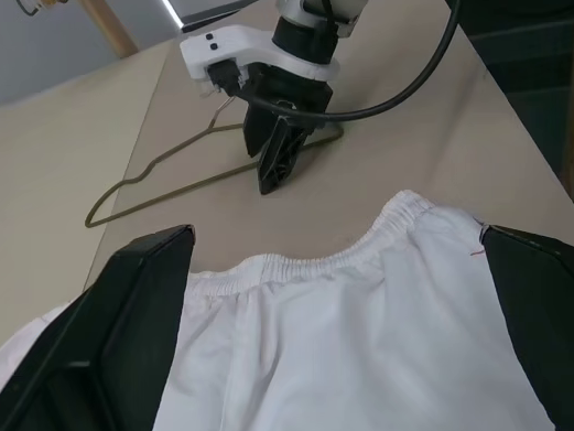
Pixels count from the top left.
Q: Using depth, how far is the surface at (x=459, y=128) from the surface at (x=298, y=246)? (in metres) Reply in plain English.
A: Close to 0.159 m.
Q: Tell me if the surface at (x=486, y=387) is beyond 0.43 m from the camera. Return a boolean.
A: false
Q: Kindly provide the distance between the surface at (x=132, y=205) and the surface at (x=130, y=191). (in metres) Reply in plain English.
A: My estimate is 0.025 m.
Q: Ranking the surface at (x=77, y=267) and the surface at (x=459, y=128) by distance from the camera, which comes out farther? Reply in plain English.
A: The surface at (x=77, y=267) is more distant.
